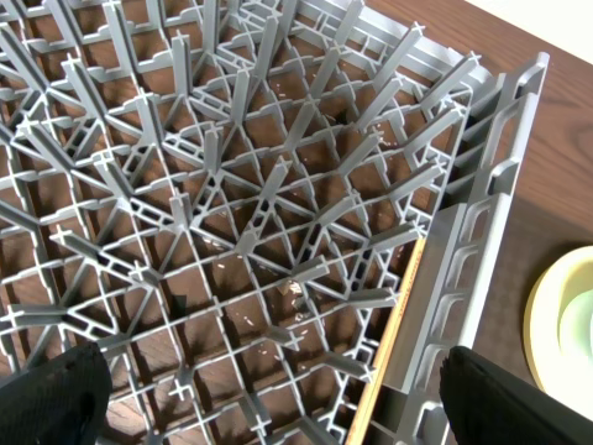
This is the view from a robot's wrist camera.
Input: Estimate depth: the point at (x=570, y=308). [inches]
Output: 15.5 in
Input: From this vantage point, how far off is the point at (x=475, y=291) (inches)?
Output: 11.1 in
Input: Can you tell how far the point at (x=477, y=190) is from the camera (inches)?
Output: 13.3 in
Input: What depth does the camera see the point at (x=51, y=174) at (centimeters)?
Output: 32.0 cm
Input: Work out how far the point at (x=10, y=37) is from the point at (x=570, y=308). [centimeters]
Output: 51.9 cm
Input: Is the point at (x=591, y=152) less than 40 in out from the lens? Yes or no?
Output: yes
